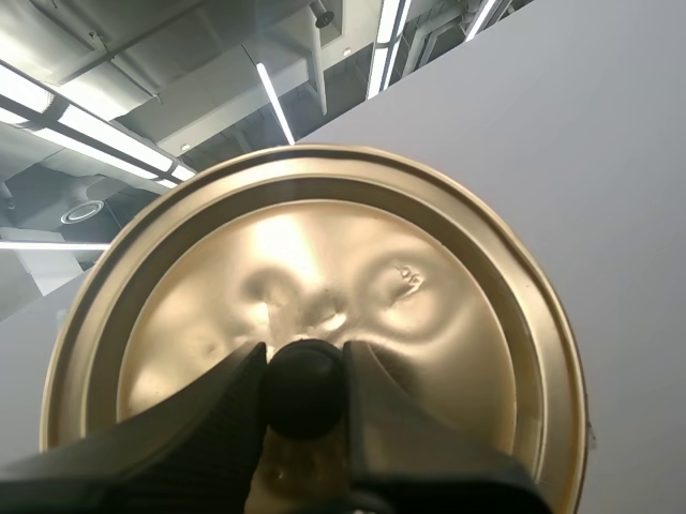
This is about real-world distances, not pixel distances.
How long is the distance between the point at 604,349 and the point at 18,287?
8.164 feet

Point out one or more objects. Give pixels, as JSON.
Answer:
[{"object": "lid", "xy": [450, 311]}]

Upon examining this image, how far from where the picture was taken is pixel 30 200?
234.3cm

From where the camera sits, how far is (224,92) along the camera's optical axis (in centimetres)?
240.6

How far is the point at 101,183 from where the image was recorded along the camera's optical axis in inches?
95.23

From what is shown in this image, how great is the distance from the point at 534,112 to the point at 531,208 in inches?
4.25

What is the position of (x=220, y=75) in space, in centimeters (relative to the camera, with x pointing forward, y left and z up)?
(225.1, 70.8, 98.3)

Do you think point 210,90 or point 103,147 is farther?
point 210,90

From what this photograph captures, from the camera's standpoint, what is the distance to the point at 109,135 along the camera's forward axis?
1.34 metres

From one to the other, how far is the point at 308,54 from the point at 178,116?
33.15 inches

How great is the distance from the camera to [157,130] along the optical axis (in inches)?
96.69

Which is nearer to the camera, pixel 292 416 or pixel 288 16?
pixel 292 416

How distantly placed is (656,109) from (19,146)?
2.46 meters

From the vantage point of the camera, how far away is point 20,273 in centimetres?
203.2

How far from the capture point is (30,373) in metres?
0.41

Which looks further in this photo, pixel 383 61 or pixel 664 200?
pixel 383 61

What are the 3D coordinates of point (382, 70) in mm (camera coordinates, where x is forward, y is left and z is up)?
(2299, -174, 1031)

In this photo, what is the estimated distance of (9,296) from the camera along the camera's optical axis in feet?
6.63
